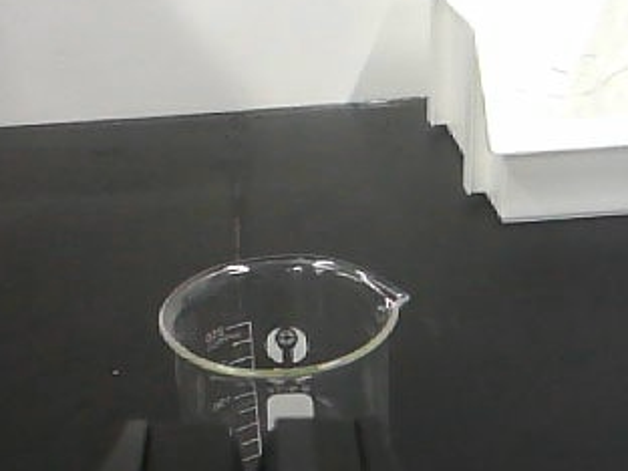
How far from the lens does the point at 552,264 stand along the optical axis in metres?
0.553

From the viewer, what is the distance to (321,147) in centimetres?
73.5

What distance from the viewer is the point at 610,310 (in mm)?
505

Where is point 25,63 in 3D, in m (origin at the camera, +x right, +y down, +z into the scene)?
(-0.235, -0.139, 0.797)

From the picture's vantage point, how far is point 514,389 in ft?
1.467

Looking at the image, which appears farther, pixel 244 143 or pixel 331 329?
pixel 244 143

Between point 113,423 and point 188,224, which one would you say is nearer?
point 113,423

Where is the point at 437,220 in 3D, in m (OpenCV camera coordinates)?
(0.074, -0.009, 0.609)

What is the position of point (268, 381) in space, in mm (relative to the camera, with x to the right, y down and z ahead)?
(-14, 43, 293)

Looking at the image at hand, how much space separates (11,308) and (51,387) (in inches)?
3.42

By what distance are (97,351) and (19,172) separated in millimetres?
275

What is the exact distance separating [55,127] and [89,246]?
9.38 inches

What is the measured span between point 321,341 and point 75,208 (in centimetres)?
34.5

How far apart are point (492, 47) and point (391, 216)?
0.117m

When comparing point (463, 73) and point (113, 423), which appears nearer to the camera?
point (113, 423)

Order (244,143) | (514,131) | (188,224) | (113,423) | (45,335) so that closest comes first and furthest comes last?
(113,423), (45,335), (514,131), (188,224), (244,143)

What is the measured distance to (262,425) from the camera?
1.022ft

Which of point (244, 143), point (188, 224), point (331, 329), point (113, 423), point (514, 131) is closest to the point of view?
point (331, 329)

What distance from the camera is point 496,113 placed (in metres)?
0.562

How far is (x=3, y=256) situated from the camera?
0.590 metres

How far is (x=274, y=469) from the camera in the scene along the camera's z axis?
10.1cm

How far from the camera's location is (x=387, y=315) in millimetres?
328

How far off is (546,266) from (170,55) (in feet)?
1.272
